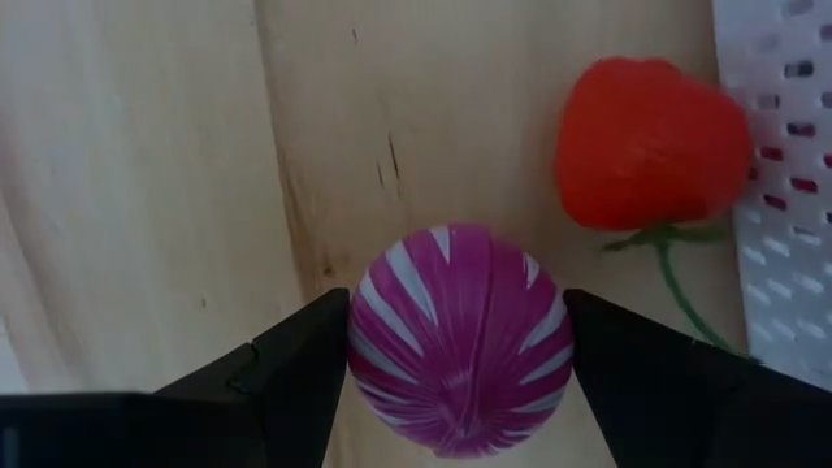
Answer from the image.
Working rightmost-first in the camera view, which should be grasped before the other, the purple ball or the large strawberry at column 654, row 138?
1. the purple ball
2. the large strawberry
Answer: 2.
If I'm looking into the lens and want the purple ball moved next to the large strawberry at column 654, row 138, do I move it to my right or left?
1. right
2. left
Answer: 2.
